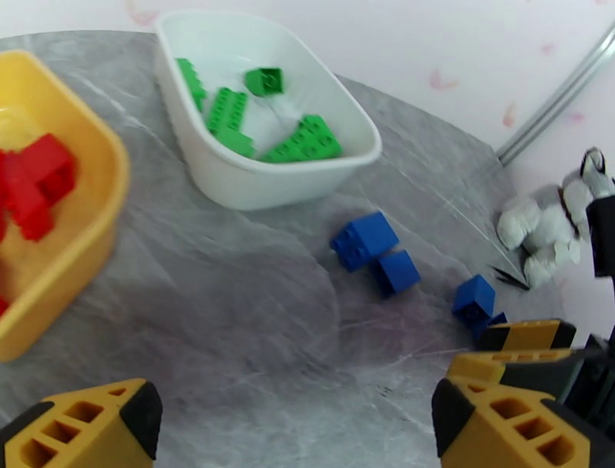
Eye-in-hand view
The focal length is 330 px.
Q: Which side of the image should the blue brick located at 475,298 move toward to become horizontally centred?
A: left
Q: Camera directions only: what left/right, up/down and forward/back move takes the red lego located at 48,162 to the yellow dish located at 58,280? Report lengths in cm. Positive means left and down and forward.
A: (-6.0, 6.9, -4.6)
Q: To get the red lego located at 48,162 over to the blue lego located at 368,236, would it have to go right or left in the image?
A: right
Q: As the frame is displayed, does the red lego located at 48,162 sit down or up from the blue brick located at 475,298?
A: up
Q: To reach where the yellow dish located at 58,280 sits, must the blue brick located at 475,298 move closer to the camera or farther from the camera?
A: closer
